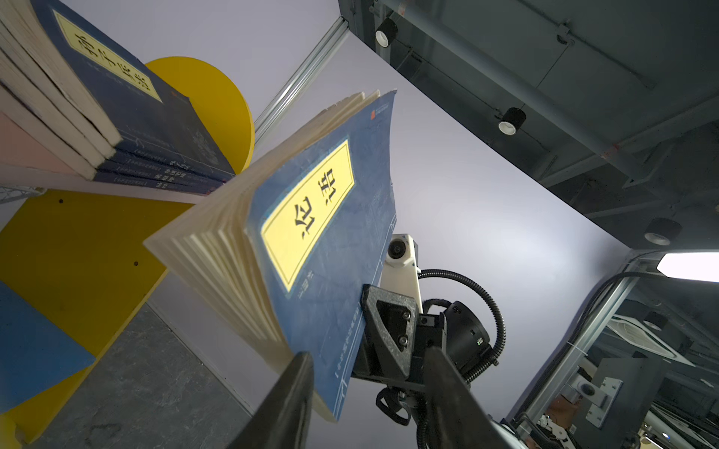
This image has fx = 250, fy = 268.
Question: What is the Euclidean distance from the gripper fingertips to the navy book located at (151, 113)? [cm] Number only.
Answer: 28.6

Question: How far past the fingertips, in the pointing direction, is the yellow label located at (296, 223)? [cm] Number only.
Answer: 3.7

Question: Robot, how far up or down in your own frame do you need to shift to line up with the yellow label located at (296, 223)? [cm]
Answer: up: 3.7

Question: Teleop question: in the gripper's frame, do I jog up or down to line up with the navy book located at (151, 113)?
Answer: up

